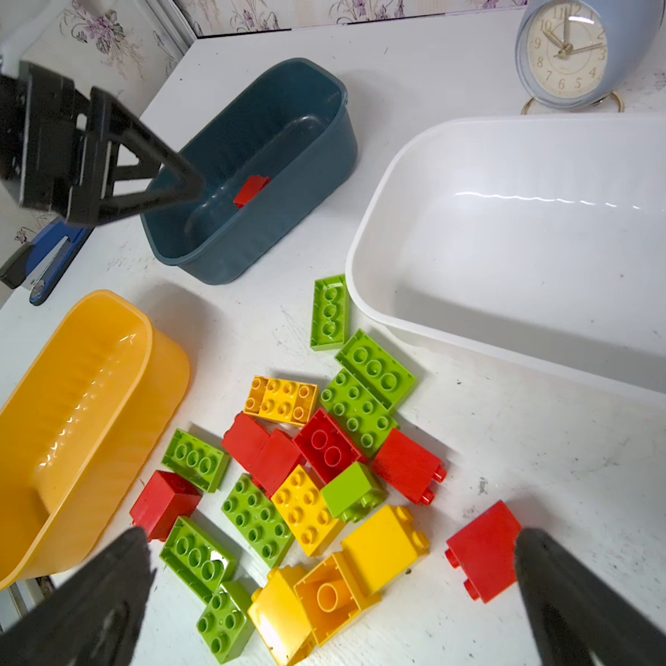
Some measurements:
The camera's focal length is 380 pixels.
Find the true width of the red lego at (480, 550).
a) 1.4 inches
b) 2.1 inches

a) 1.4 inches

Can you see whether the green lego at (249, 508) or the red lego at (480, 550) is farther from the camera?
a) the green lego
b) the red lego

a) the green lego

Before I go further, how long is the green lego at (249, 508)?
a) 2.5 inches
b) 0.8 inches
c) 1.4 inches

a) 2.5 inches

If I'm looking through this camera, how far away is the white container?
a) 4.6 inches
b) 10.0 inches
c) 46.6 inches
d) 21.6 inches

b) 10.0 inches

